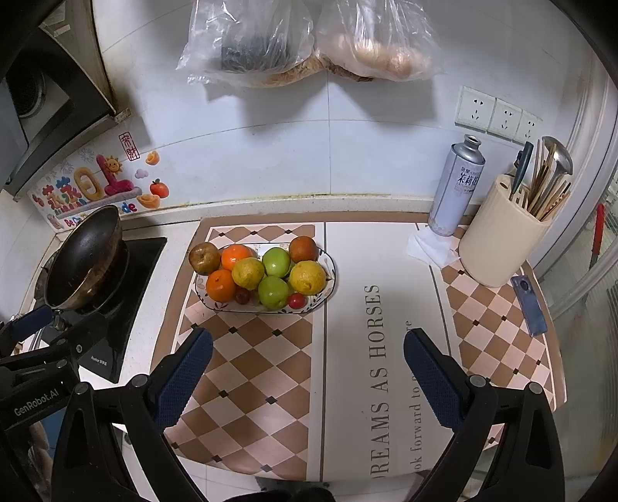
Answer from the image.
The distance between the lens and the spray can at (455, 185) is 398 mm.
The oval patterned plate at (329, 288) is at a depth of 418 mm.
A straight line from the spray can at (455, 185) to the oval patterned plate at (329, 288) would be 331 mm long.
Of the pair the beige utensil holder at (502, 235) and the spot at pixel (231, 445), the one farther out is the beige utensil holder at (502, 235).
Checking the spot at pixel (350, 126) against the spot at pixel (181, 422), the farther from the camera turns out to be the spot at pixel (350, 126).
The brown pear at (204, 257) has a depth from the camera of 412 mm.
